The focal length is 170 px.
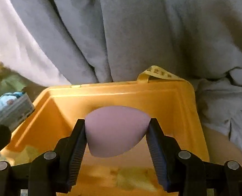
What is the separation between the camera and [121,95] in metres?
0.316

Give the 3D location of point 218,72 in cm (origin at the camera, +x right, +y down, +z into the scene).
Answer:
(20.7, -4.9, 31.4)

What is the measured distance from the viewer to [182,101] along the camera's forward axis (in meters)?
0.260

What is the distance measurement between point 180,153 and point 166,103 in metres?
0.242

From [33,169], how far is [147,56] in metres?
0.270

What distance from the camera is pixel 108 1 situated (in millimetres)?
235

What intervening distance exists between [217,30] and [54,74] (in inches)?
16.42

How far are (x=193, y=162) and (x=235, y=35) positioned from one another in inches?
10.15

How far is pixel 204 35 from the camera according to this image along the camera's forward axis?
26.2 cm

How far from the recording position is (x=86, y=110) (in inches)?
13.83

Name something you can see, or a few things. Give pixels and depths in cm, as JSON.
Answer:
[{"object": "pink egg-shaped makeup sponge", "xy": [116, 131], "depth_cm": 10.2}, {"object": "yellow tag", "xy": [158, 76], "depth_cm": 28.6}, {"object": "open orange box", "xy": [182, 106], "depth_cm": 25.4}]

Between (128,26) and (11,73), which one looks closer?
(128,26)

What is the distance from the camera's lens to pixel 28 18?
0.276 m

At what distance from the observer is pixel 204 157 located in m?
0.162

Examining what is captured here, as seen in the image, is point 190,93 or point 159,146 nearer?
point 159,146

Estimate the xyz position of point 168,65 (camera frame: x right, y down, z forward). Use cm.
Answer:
(9.4, -6.2, 31.8)

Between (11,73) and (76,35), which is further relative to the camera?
(11,73)

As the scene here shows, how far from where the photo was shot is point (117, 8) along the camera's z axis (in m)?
0.239
